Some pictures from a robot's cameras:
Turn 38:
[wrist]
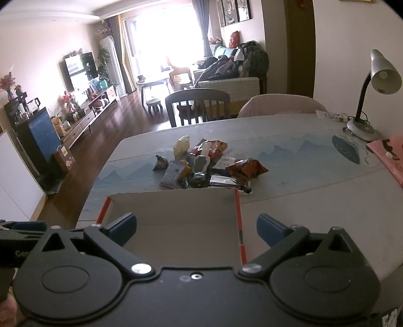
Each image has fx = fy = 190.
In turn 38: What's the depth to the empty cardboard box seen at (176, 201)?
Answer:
38.0 cm
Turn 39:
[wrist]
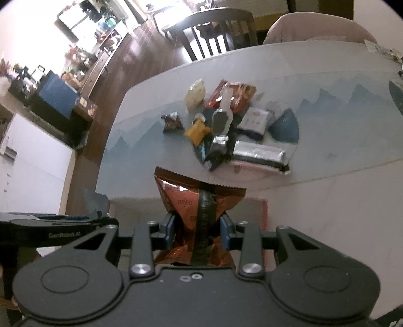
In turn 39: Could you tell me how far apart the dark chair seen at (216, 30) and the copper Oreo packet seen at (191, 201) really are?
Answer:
213.7 cm
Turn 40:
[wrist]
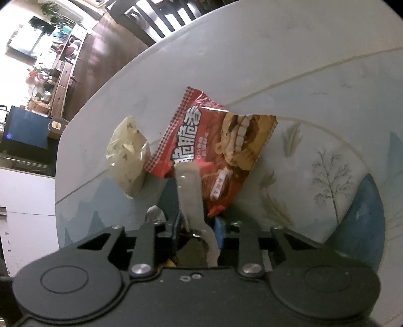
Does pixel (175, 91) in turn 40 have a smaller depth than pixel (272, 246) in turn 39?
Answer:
No
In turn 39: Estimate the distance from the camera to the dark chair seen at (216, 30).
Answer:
158.7 cm
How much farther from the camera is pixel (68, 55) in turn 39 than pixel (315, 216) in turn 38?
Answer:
161.5 cm
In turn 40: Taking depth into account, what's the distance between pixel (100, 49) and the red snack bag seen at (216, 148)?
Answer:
312.6 cm
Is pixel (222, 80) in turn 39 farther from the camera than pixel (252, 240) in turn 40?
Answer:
Yes
